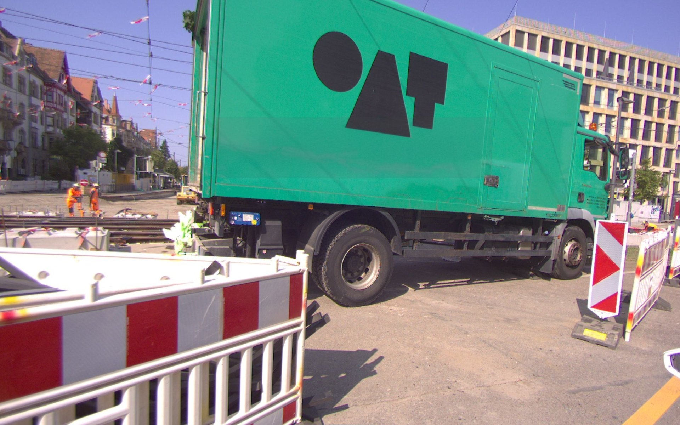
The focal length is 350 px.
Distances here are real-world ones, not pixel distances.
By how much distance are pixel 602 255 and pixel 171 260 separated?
5390mm

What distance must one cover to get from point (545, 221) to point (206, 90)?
593cm

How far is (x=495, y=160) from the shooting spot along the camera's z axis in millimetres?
5443

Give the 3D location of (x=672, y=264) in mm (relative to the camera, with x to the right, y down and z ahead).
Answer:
(6721, 960, 7115)

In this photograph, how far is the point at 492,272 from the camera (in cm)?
619

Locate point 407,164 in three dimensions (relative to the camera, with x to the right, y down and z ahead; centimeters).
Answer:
(87, -66, 467)

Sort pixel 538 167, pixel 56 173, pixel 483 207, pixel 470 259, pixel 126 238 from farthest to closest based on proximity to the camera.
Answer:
1. pixel 56 173
2. pixel 126 238
3. pixel 470 259
4. pixel 538 167
5. pixel 483 207

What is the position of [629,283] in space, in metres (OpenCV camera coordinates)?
(3.39, 0.78, 4.12)

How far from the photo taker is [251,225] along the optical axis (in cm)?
411

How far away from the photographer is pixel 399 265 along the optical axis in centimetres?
638

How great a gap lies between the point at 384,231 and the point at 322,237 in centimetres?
90

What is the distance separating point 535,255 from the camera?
6.54m

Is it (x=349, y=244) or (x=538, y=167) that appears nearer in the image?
(x=349, y=244)

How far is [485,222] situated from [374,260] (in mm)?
2152

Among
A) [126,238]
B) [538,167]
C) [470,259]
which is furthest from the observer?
[126,238]

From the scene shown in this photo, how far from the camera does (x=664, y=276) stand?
6.77 m

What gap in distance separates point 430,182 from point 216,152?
2.84 metres

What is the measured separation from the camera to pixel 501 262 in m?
7.16

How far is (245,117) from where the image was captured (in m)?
3.69

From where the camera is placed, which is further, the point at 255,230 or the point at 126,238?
the point at 126,238

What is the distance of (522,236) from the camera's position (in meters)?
6.04

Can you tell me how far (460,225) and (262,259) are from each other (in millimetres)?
3427
